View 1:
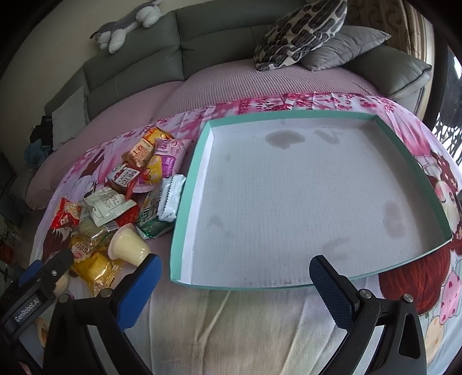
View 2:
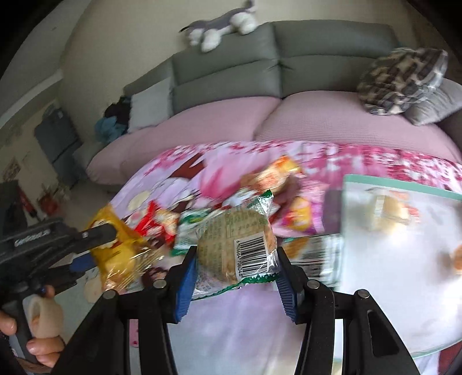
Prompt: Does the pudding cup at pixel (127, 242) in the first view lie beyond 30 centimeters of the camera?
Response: no

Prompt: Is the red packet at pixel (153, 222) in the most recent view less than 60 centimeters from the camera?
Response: yes

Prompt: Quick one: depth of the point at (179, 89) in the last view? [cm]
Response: 103.5 centimeters

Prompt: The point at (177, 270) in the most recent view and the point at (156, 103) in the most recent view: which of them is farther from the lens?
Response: the point at (156, 103) in the most recent view

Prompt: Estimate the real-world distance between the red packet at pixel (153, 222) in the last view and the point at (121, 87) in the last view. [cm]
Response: 190.2 centimeters

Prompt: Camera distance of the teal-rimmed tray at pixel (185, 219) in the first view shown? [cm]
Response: 16.5 centimeters

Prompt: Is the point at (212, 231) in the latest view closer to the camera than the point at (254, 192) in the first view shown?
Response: yes

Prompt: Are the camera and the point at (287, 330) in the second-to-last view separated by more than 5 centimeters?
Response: yes

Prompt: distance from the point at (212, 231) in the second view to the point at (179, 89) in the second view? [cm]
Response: 130.5 centimeters

